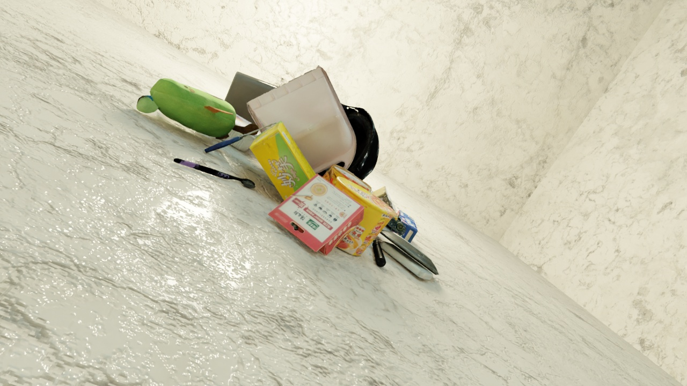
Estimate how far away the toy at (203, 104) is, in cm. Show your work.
Opposite edges: (149, 90), (256, 129)
Real size parallel to the image plane: about 24.6 cm
Size in pixels = sqrt((256 - 149)^2 + (129 - 90)^2) = 114 px
Focal length: about 490 px
Depth = focal length * real size / size in pixels = 490 * 24.6 / 114 = 105.7 cm
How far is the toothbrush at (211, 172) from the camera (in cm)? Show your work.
Opposite edges: (173, 159), (255, 186)
Real size parallel to the image plane: about 15.5 cm
Size in pixels = sqrt((255 - 173)^2 + (186 - 159)^2) = 86 px
Depth = focal length * real size / size in pixels = 490 * 15.5 / 86 = 88.3 cm
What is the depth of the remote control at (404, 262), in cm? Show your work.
Opposite edges: (379, 242), (431, 280)
Real size parallel to the image plane: about 14.5 cm
Size in pixels = sqrt((431 - 379)^2 + (280 - 242)^2) = 64 px
Depth = focal length * real size / size in pixels = 490 * 14.5 / 64 = 111.0 cm
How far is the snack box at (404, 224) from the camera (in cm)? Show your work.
Opposite edges: (392, 218), (415, 235)
Real size parallel to the image plane: about 8.1 cm
Size in pixels = sqrt((415 - 392)^2 + (235 - 218)^2) = 29 px
Depth = focal length * real size / size in pixels = 490 * 8.1 / 29 = 136.9 cm
